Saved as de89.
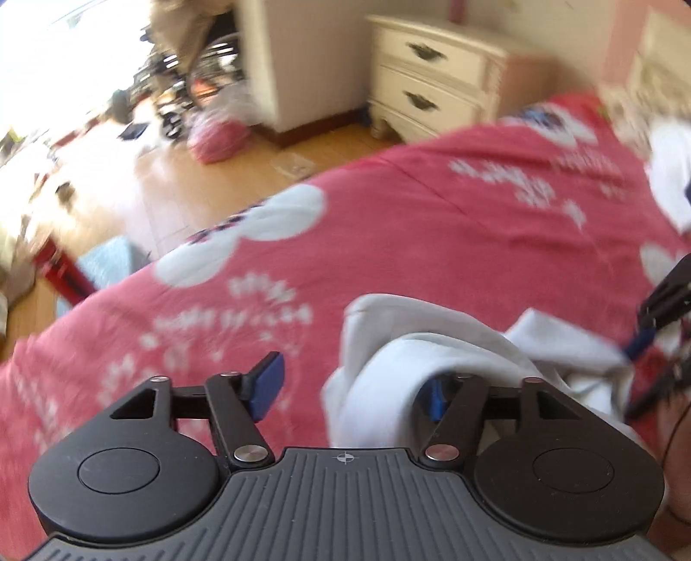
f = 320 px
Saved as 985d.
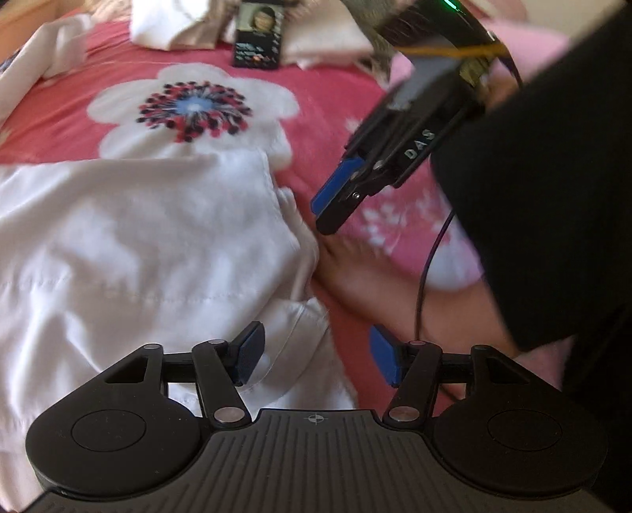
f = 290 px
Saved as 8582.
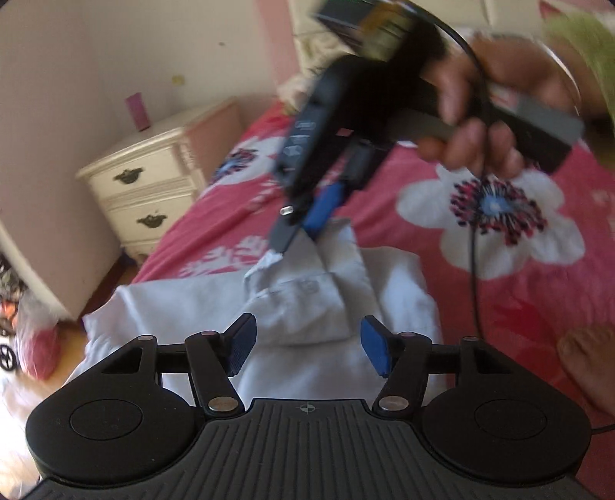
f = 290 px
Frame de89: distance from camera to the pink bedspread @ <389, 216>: 0.30 metres
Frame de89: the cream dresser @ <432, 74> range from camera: 0.83 metres
